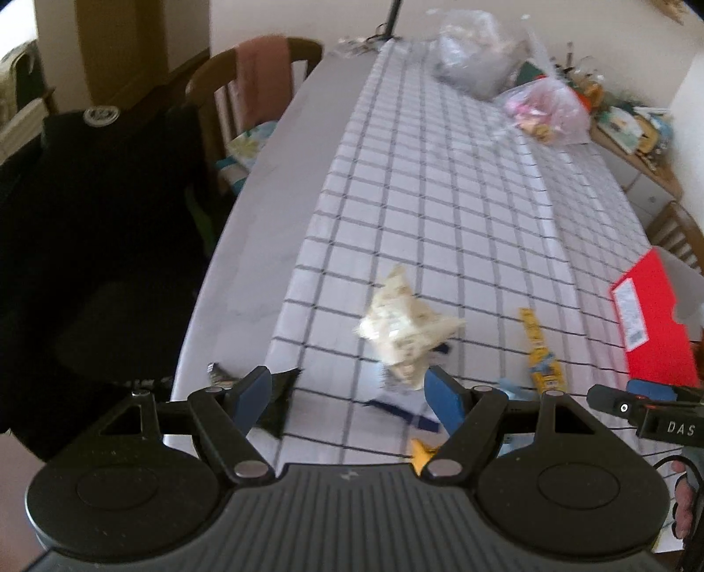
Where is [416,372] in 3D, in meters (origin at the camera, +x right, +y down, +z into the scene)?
(0.052, 0.060, 0.243)

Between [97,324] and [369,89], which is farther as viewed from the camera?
[369,89]

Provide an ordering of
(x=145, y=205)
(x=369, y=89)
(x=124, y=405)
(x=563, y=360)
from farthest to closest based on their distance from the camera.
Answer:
(x=369, y=89) → (x=145, y=205) → (x=563, y=360) → (x=124, y=405)

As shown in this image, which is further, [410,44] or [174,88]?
[174,88]

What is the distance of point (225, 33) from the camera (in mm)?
828

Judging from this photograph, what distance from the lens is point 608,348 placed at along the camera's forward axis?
1.058 ft

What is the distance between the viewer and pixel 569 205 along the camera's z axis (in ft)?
1.548

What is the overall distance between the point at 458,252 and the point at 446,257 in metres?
0.019

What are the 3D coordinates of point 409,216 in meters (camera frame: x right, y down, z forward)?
(0.071, -0.089, 0.373)

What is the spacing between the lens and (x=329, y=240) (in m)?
0.334

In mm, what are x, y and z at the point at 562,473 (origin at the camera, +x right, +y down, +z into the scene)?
(44, 37, 50)

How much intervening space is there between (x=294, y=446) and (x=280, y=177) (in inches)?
11.81

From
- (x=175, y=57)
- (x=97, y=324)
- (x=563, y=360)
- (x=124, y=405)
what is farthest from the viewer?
(x=175, y=57)

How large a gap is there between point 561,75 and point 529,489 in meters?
0.943

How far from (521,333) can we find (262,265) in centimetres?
27.3

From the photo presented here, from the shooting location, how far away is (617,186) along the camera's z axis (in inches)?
23.28

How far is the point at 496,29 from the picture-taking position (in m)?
0.527

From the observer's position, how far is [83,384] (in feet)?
1.239

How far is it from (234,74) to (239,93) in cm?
5.8

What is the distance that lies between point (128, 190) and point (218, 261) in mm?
335

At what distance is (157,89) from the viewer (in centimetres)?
190.9

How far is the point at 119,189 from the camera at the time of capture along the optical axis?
0.440 m

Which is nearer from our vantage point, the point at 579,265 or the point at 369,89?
the point at 579,265
